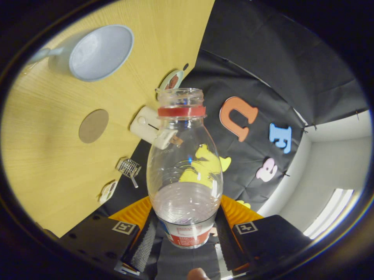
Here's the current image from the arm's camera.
- farther from camera (the bottle at pixel (x=184, y=167) vs the coaster at pixel (x=94, y=125)): The coaster
- the point at (x=206, y=49) camera range: 79.9 cm
- depth of the point at (x=172, y=81): 50.9 cm
- Euclidean distance the coaster at pixel (x=94, y=125) to the point at (x=136, y=210): 28.5 cm
- farther from camera (the point at (x=136, y=210) vs the point at (x=204, y=82)): The point at (x=204, y=82)
- camera-to-point at (x=195, y=70) distance: 85.7 cm
- the point at (x=210, y=115) depth estimate: 88.2 cm
